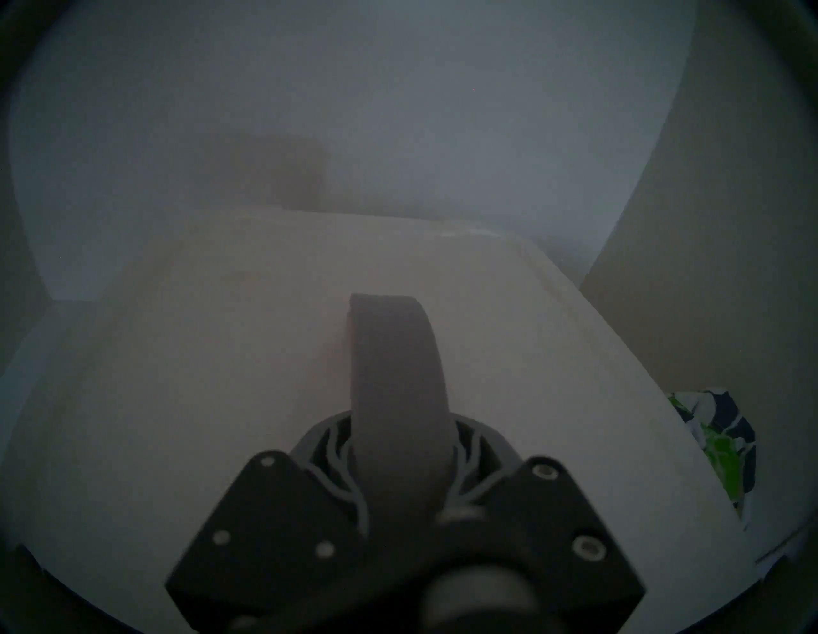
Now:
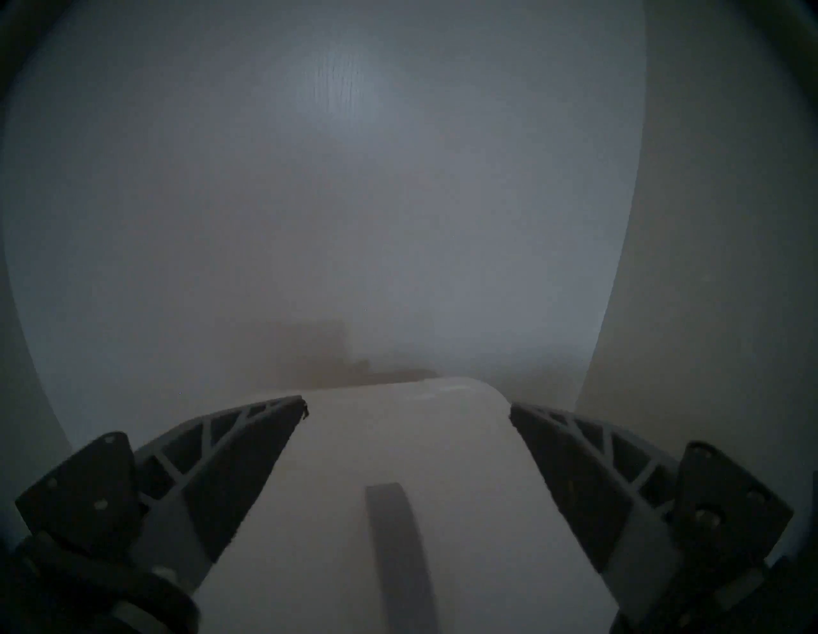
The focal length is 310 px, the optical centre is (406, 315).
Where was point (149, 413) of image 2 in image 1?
[107, 222]
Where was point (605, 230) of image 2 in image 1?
[642, 108]
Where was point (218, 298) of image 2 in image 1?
[183, 90]
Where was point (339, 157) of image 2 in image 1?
out of view
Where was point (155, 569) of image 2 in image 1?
on the gripper
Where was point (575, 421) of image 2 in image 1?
on the gripper
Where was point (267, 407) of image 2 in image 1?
on the gripper
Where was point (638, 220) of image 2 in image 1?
[679, 111]
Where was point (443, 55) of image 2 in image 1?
out of view
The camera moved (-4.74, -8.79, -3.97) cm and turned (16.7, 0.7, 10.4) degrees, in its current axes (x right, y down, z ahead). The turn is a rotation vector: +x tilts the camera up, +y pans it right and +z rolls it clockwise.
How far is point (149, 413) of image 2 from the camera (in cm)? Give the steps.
Match in image 1: (107, 222)
Lens distortion: too large to triangulate
Estimated depth ≈ 39.0 cm
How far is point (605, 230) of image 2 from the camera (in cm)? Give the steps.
Match in image 1: (642, 108)
Lens distortion: too large to triangulate
Estimated depth ≈ 47.9 cm
